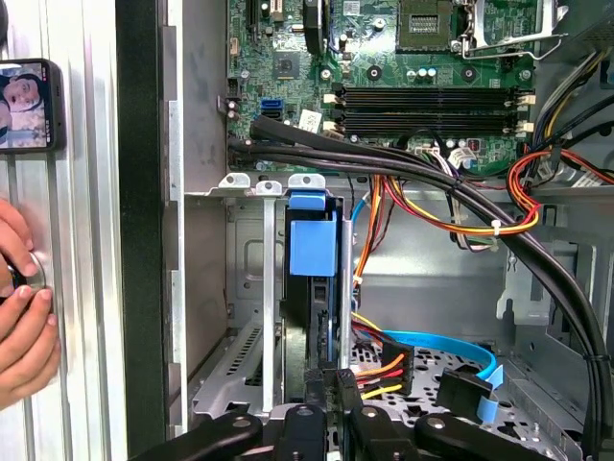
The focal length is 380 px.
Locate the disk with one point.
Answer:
(313, 245)

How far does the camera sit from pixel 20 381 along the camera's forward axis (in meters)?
0.34

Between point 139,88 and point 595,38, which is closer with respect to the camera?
point 139,88

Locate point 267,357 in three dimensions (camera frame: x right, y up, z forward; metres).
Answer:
(-0.020, -0.061, 0.188)

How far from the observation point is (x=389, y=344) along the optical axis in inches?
7.49

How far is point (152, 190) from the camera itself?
16.5cm

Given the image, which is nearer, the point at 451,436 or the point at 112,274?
the point at 451,436

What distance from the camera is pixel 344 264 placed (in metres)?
0.19

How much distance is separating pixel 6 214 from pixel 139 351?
27.0cm

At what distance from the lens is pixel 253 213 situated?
1.098 ft

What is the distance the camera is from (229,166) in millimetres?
320

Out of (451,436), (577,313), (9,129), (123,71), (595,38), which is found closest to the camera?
(451,436)

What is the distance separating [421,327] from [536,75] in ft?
0.75

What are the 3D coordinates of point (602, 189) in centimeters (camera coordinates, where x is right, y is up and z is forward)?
(17.0, 2.6, 21.6)

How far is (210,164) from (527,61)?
258 millimetres

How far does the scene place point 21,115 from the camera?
0.33 m

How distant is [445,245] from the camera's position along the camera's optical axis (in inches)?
13.02

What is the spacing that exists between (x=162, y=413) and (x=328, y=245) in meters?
0.11
